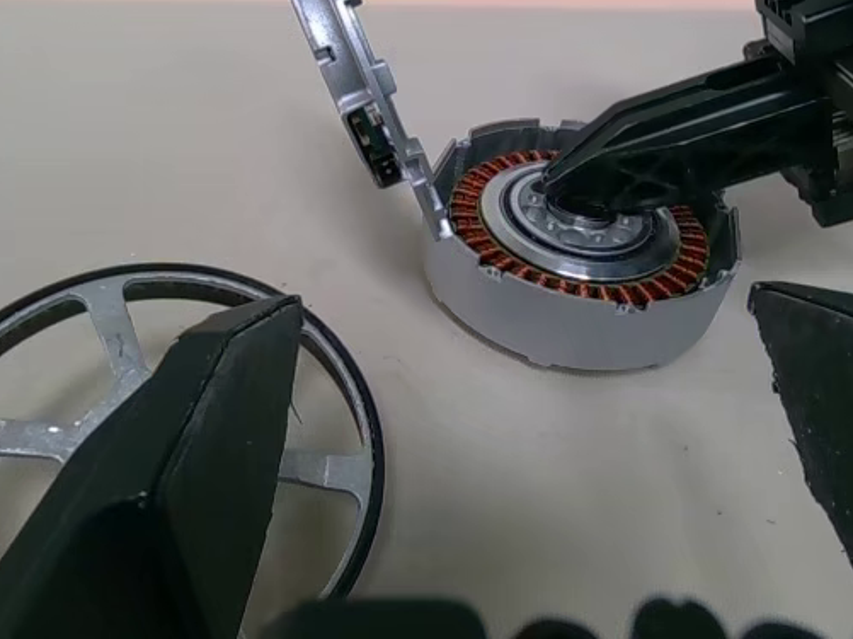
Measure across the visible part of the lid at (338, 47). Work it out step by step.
Physical span: about 1.1 cm
Endpoints: (315, 57), (365, 37)
Span in pixels = sqrt((365 - 315)^2 + (57 - 37)^2) = 54 px
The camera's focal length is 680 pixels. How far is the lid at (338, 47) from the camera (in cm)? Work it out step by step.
Distance = focal length * physical span / span in pixels = 680 * 1.1 / 54 = 13.9 cm
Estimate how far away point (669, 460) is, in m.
0.149
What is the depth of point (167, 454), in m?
0.062
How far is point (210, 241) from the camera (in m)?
0.187
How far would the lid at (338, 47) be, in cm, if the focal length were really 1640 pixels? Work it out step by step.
Distance = focal length * physical span / span in pixels = 1640 * 1.1 / 54 = 33.4 cm
